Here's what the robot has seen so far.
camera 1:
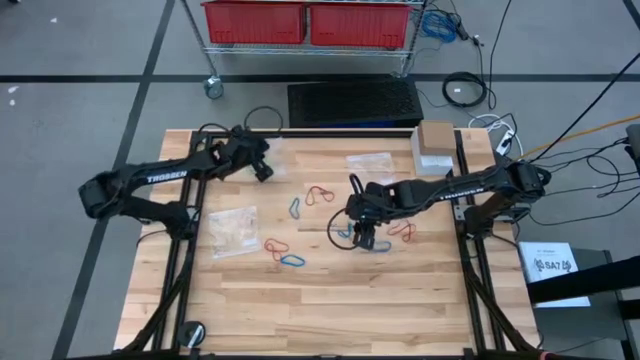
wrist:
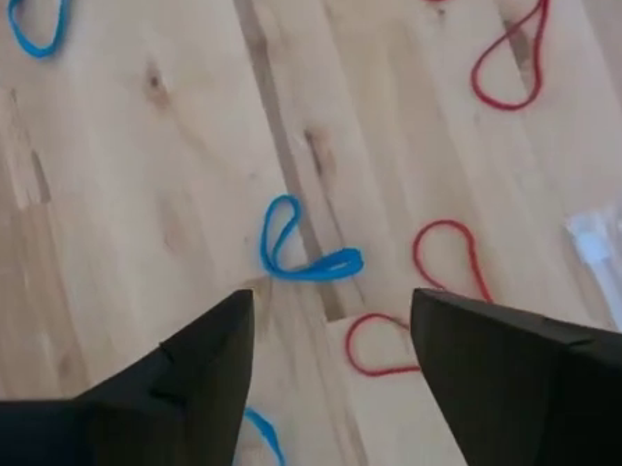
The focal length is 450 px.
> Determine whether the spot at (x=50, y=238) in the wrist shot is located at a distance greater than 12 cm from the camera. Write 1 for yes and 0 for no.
1
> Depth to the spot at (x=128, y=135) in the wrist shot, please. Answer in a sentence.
The spot at (x=128, y=135) in the wrist shot appears at a camera distance of 22.4 cm.
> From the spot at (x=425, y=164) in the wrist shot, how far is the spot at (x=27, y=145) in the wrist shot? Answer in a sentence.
Between the spot at (x=425, y=164) in the wrist shot and the spot at (x=27, y=145) in the wrist shot, the distance is 20.2 cm.
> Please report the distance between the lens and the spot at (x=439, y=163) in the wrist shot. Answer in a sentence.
The range from the camera to the spot at (x=439, y=163) in the wrist shot is 23.0 cm.
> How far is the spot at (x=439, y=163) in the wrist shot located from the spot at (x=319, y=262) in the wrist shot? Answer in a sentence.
Going straight from the spot at (x=439, y=163) in the wrist shot to the spot at (x=319, y=262) in the wrist shot covers 7.8 cm.
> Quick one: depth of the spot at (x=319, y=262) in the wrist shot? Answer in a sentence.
The spot at (x=319, y=262) in the wrist shot lies at roughly 22.3 cm from the camera.
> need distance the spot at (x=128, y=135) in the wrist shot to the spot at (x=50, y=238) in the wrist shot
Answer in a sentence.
From the spot at (x=128, y=135) in the wrist shot to the spot at (x=50, y=238) in the wrist shot it is 6.5 cm.
